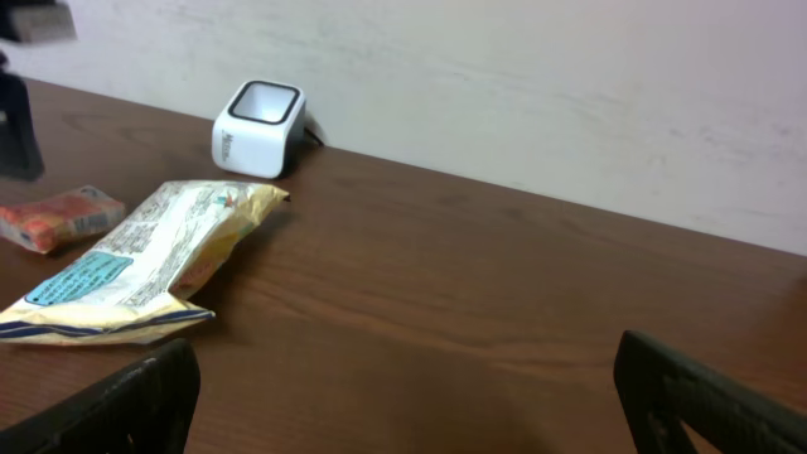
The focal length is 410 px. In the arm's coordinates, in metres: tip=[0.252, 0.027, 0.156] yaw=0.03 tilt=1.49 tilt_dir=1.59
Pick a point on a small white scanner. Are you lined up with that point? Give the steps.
Small white scanner: pixel (259, 126)
Spot straight below the gripper: below the image
Offset right in the image ~ -0.157 m
Offset up in the image ~ 0.410 m
Image right, in the arm's axes = (cos(yaw), sin(yaw)) = (cos(0.03), sin(0.03)) = (1.000, 0.030)
Image up, in the arm's axes = (-sin(yaw), cos(yaw)) = (-0.030, 1.000)
Move = offset right * image right + offset up * image up = -0.157 * (1.000, 0.030) + 0.410 * (-0.030, 1.000) = (-0.169, 0.405) m
New position = tip + move = (0.252, 0.027) + (-0.169, 0.405) = (0.083, 0.432) m
Distance to move = sqrt((-0.169)**2 + 0.405**2) = 0.439 m
Lined up (within 0.02 m)? 0.439 >= 0.02, so no
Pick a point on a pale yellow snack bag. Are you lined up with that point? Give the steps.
Pale yellow snack bag: pixel (110, 302)
Spot straight below the gripper: below the image
Offset right in the image ~ -0.161 m
Offset up in the image ~ 0.126 m
Image right, in the arm's axes = (cos(yaw), sin(yaw)) = (cos(0.03), sin(0.03)) = (1.000, 0.030)
Image up, in the arm's axes = (-sin(yaw), cos(yaw)) = (-0.030, 1.000)
Move = offset right * image right + offset up * image up = -0.161 * (1.000, 0.030) + 0.126 * (-0.030, 1.000) = (-0.165, 0.121) m
New position = tip + move = (0.252, 0.027) + (-0.165, 0.121) = (0.087, 0.148) m
Distance to move = sqrt((-0.165)**2 + 0.121**2) = 0.205 m
Lined up (within 0.02 m)? 0.205 >= 0.02, so no
